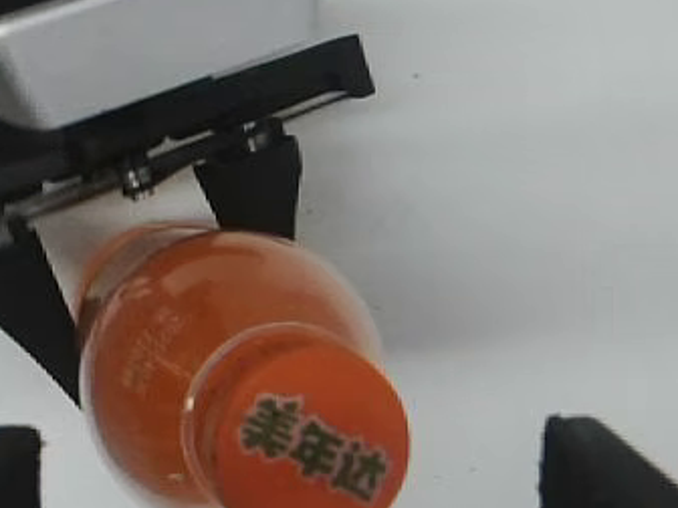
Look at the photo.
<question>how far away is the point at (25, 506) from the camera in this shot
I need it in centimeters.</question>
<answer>Estimated at 11 cm.</answer>
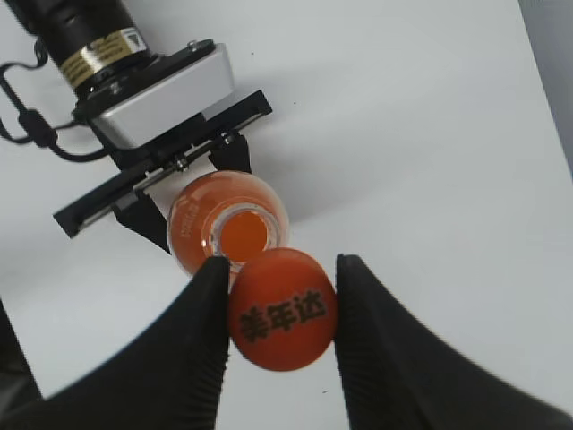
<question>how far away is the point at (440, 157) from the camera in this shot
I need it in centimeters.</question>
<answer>Estimated at 44 cm.</answer>
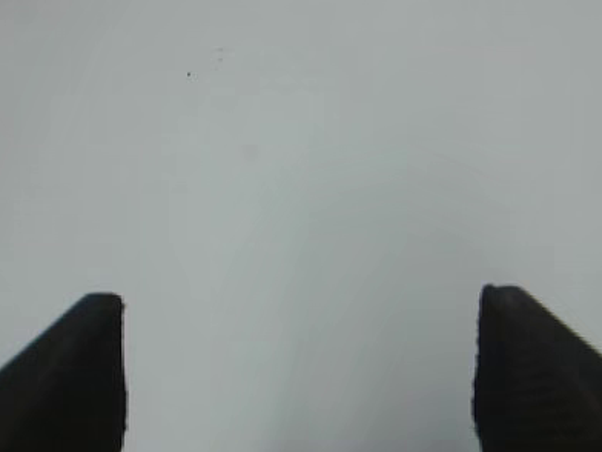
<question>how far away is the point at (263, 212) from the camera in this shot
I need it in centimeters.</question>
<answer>Estimated at 41 cm.</answer>
